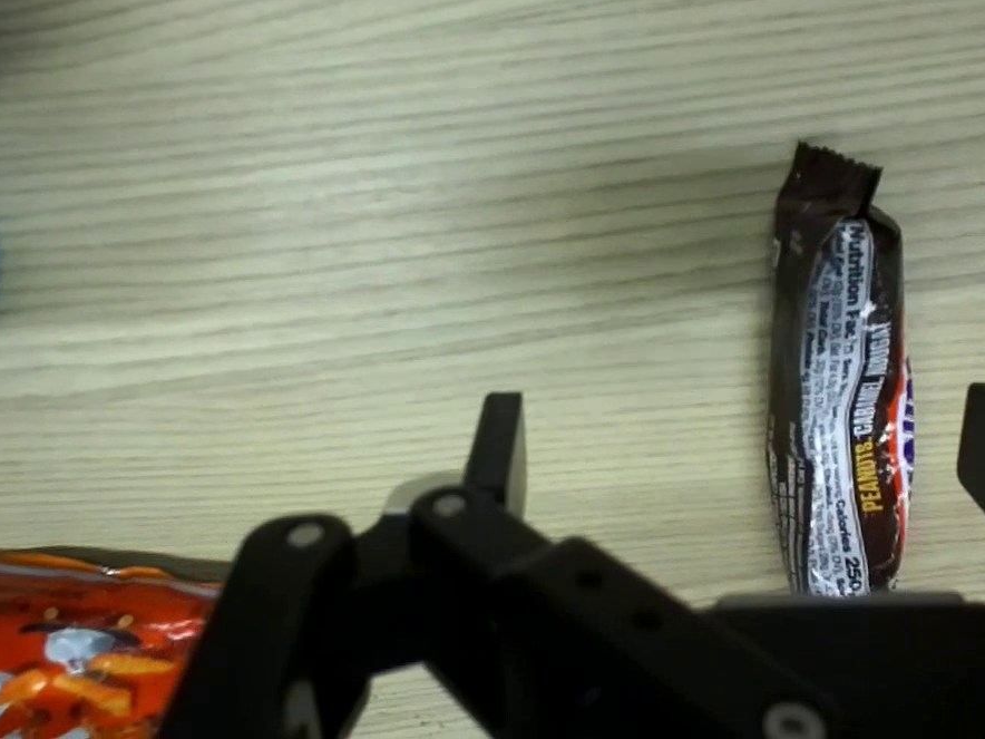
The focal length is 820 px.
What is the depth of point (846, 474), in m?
0.210
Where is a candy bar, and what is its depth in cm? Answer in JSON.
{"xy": [840, 382], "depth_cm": 20.4}
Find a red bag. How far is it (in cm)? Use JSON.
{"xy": [61, 651], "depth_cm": 22.1}
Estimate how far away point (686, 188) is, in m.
0.212
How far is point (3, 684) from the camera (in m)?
0.218
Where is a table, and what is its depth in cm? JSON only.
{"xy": [317, 216], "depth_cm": 21.4}
